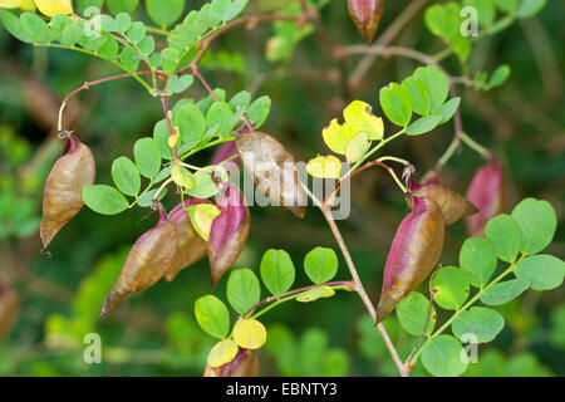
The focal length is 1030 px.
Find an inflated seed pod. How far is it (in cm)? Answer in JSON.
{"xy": [412, 253], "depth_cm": 41.9}
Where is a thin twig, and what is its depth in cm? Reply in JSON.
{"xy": [354, 277], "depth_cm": 42.1}
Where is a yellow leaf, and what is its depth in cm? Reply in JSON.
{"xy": [364, 119], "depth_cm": 43.2}
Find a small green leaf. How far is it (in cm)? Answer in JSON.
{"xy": [535, 224], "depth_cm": 44.2}
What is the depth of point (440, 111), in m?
0.44
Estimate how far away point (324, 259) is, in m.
0.45
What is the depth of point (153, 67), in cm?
44.1
